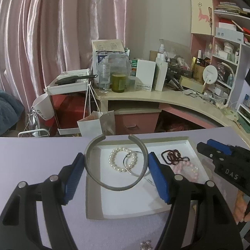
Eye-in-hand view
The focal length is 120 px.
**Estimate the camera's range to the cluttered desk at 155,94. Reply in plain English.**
In this image, the depth of the cluttered desk at 155,94 is roughly 68.7 centimeters.

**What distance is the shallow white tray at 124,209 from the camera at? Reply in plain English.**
The shallow white tray at 124,209 sits 18.5 centimeters from the camera.

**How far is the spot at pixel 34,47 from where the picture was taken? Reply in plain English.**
The range from the camera to the spot at pixel 34,47 is 49.7 centimeters.

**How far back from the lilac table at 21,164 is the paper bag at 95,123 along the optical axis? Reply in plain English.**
Relative to the lilac table at 21,164, the paper bag at 95,123 is further back by 32.8 centimeters.

